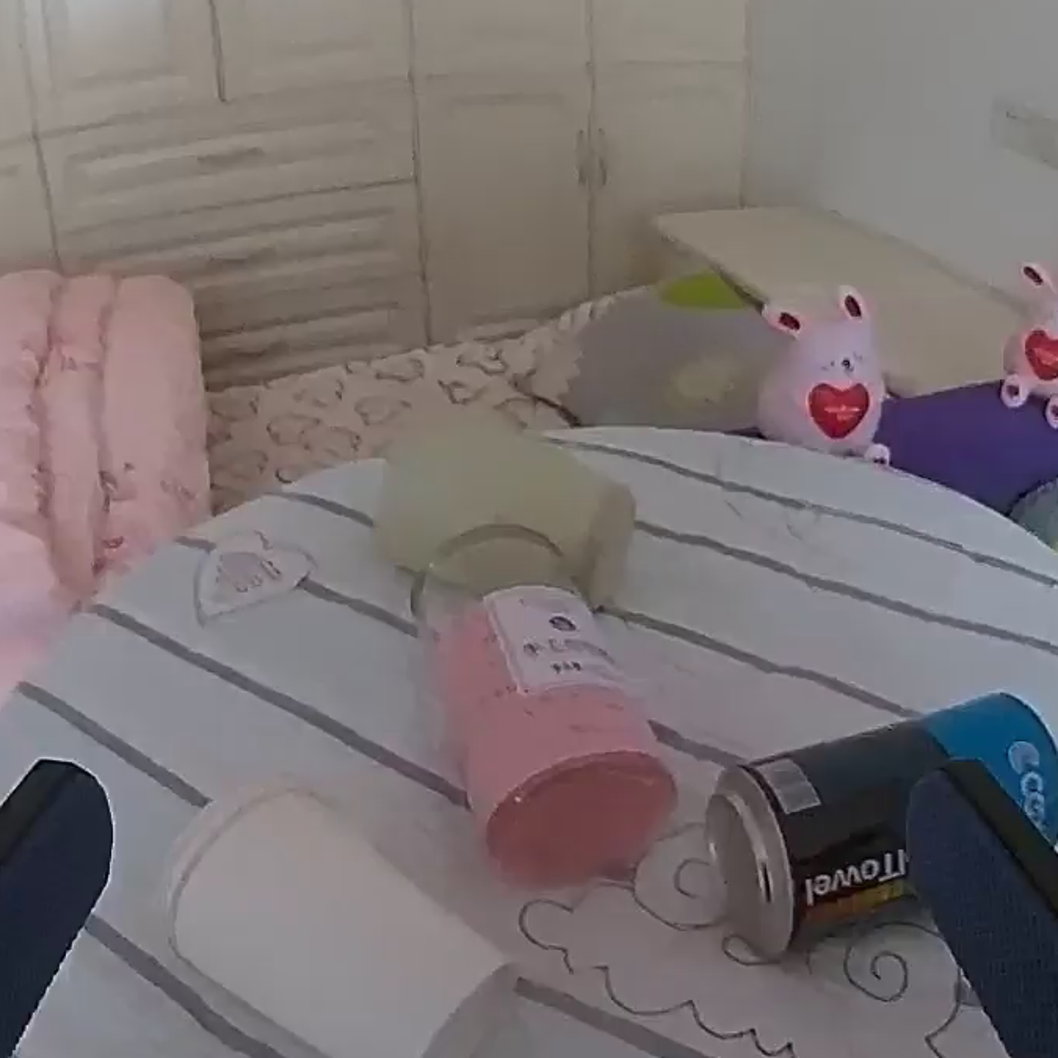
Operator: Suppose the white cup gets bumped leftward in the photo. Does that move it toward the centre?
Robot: no
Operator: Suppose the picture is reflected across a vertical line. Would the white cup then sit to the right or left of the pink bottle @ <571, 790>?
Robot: right
